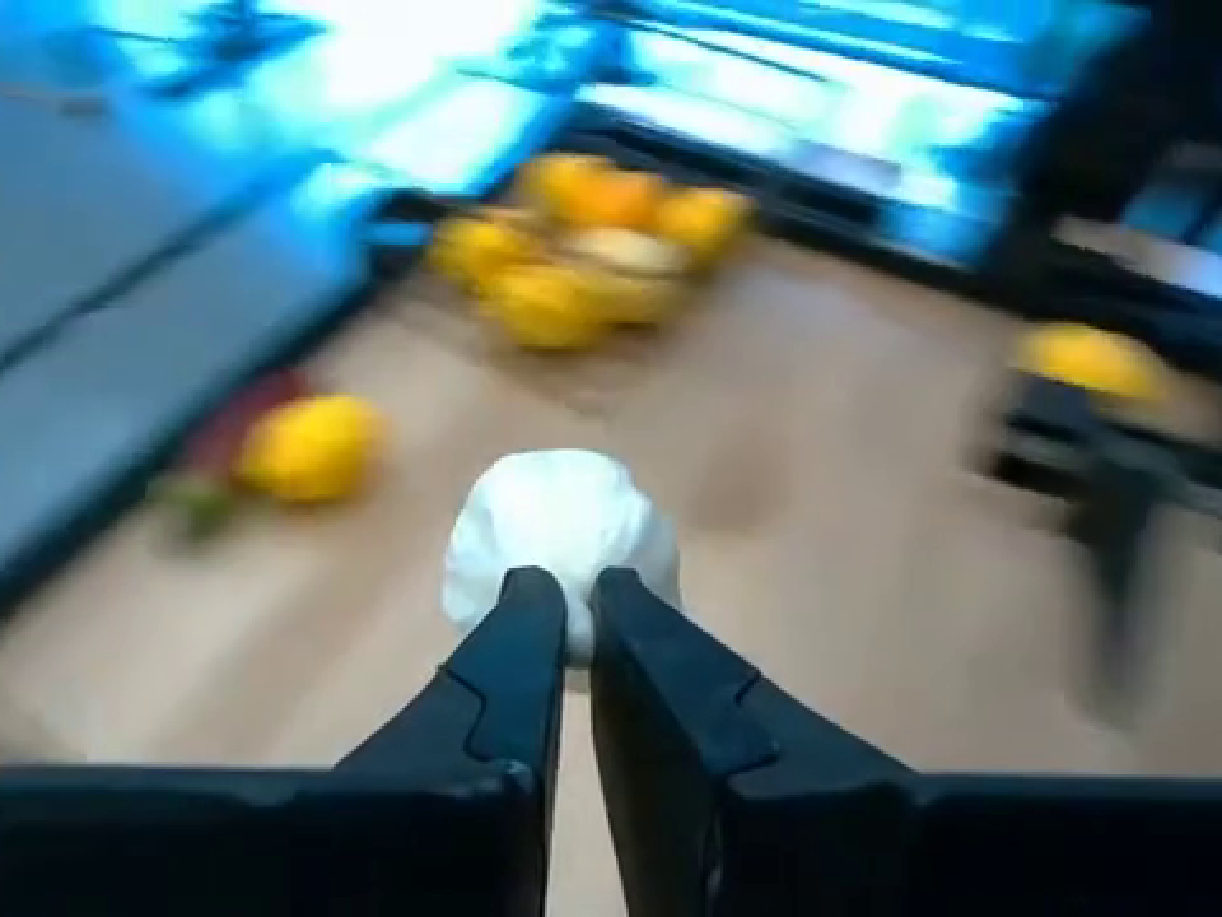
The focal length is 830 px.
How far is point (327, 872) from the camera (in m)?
0.04
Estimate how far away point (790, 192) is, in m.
0.64
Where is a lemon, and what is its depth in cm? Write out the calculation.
Position in the image: (316, 441)
Opposite edges: (245, 449), (375, 449)
Apparent size = 375 - 245 = 130 px
Real size ≈ 6.7 cm
Depth = focal length · real size / apparent size = 830 · 6.7 / 130 = 42.8 cm
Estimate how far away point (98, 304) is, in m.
1.87
